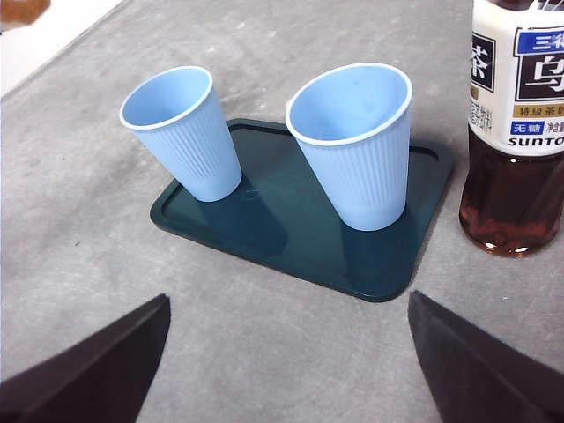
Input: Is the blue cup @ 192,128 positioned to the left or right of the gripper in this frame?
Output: Relative to my fingers, the blue cup @ 192,128 is on my left.
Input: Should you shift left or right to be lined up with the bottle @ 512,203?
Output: To center on the bottle @ 512,203, the arm must translate right.
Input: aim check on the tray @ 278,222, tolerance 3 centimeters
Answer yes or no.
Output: no
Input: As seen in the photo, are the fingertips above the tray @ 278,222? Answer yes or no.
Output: No.
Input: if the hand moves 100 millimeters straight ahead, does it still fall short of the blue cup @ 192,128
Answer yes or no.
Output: yes
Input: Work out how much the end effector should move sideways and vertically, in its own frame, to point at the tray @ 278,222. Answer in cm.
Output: To line the gripper up with the tray @ 278,222 in its own frame, it should move 1.0 centimeters left and 6.9 centimeters down.
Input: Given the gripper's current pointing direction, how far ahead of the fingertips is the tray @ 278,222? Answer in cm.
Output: The gripper's remaining advance to be level with the tray @ 278,222 is 22.8 centimeters.
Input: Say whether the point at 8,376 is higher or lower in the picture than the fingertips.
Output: In the picture, the point at 8,376 appears lower than the fingertips.
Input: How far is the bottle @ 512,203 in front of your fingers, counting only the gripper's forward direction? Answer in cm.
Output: Along where the gripper points, the separation between its tips and the bottle @ 512,203 is 12.4 centimeters.
